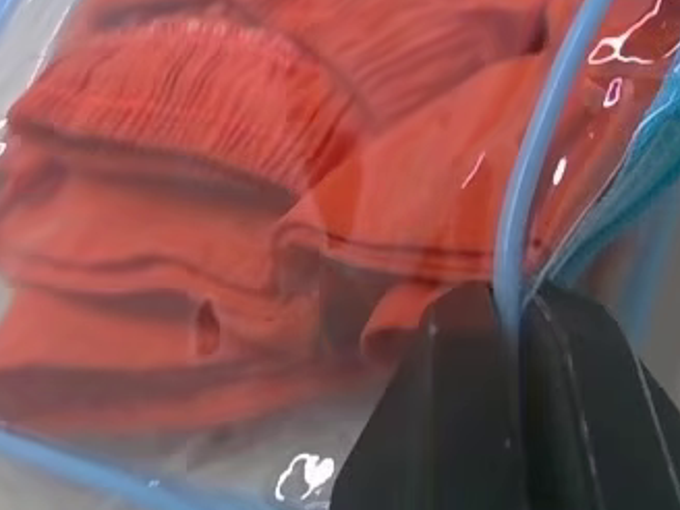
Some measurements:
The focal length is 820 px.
Which one is deeper in the image, pixel 645,115 or pixel 537,23? Answer in a sentence.
Answer:
Out of pixel 537,23 and pixel 645,115, the one further from the camera is pixel 537,23.
Say the depth of pixel 504,280. Tell me briefly.
Answer:
The camera is separated from pixel 504,280 by 0.084 meters.
How far away does pixel 243,312 sit from the point where this was shot? Tell me briefly.
Answer:
Along the camera's viewing axis, pixel 243,312 is 0.134 meters out.
please estimate depth for pixel 13,309
Tell me briefly.
Answer:
By my estimate, pixel 13,309 is 0.163 meters from the camera.
Find the distance between pixel 494,123 and the camera. Answer in a sentence.
Answer:
Seen from the camera, pixel 494,123 lies at a depth of 0.106 meters.
Does pixel 473,27 lie beyond 0.07 meters of the camera? Reply YES or NO.
Answer:
YES
I want to know how far pixel 504,280 is from pixel 243,312. Answer in a sentence.
Answer:
Measured point to point, pixel 504,280 and pixel 243,312 are 0.060 meters apart.
